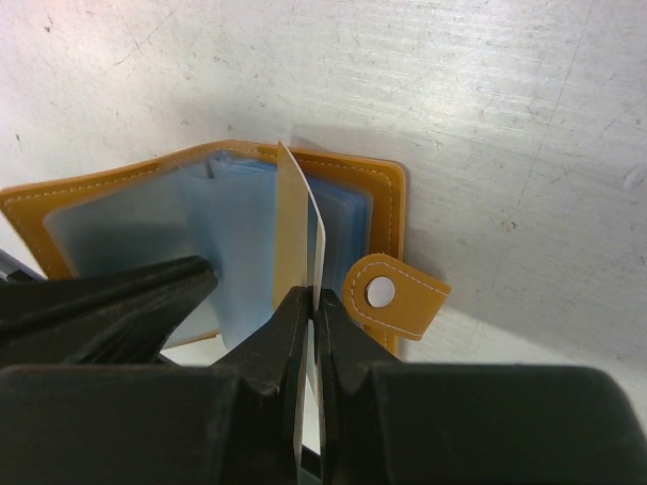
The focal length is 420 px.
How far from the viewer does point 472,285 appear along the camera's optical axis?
5.50 inches

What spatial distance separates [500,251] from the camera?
5.07 inches

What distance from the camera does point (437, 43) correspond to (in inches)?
4.30

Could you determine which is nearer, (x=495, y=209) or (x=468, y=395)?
(x=468, y=395)

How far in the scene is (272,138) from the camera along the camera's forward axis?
0.153m

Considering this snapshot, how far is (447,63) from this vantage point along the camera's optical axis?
0.110 m

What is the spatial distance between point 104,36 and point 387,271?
151 millimetres

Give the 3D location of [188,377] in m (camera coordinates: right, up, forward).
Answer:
(-0.011, -0.011, 0.033)

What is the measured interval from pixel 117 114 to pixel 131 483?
20.0 centimetres

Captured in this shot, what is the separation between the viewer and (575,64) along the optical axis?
96mm

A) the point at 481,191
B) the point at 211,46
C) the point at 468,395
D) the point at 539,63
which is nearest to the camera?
the point at 468,395

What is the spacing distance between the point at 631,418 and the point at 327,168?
0.121 meters

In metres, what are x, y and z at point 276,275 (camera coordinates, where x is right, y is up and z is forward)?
(-0.020, -0.014, 0.176)

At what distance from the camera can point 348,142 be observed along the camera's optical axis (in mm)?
138

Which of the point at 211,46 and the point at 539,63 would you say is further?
the point at 211,46

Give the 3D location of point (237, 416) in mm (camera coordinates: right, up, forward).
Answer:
(-8, -16, 38)

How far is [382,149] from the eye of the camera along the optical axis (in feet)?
0.435

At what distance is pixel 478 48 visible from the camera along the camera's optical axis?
0.344 ft

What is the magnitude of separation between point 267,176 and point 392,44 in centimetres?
6.3

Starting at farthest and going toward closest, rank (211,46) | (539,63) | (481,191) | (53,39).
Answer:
(53,39) → (211,46) → (481,191) → (539,63)

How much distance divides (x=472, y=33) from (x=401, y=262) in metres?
0.069

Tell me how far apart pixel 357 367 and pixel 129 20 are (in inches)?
6.29

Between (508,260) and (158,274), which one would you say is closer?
(508,260)
